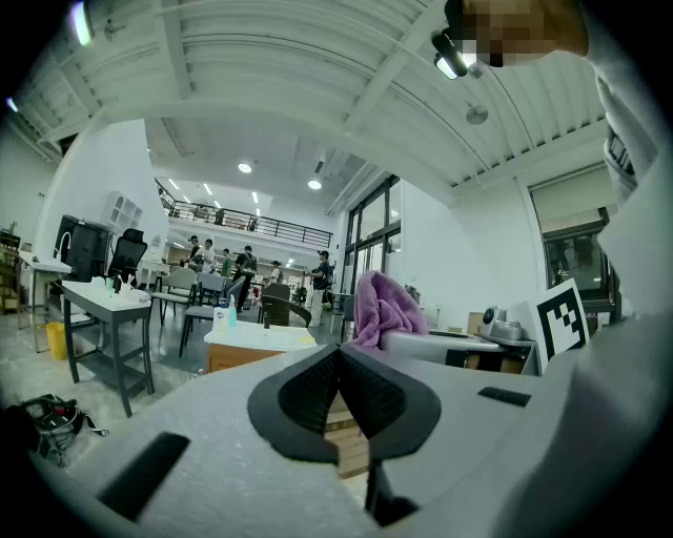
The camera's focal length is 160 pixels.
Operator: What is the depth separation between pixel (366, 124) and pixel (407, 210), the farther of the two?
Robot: 1.86 meters
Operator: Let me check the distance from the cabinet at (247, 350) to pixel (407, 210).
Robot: 3.71 meters
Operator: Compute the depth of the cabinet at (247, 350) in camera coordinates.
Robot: 0.71 meters
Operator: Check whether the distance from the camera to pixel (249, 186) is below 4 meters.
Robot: No
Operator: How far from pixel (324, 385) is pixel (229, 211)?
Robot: 7.26 meters
